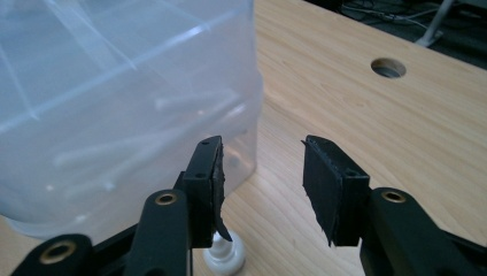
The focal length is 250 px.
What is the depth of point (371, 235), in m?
0.068
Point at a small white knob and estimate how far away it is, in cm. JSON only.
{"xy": [224, 255], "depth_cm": 16.7}
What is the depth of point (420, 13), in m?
1.636
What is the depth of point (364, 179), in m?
0.069
